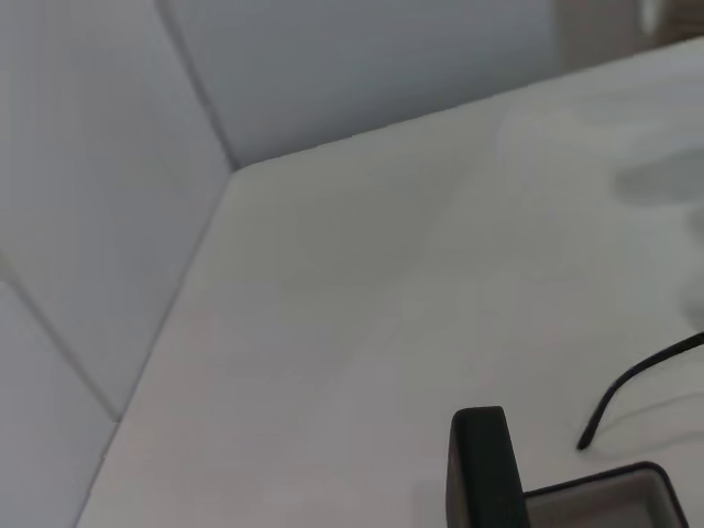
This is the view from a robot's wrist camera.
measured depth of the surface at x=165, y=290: 0.603m
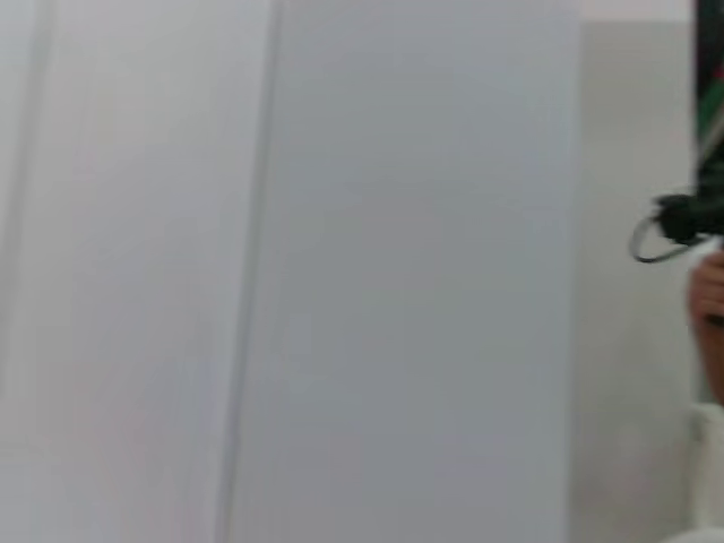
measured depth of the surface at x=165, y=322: 0.671m
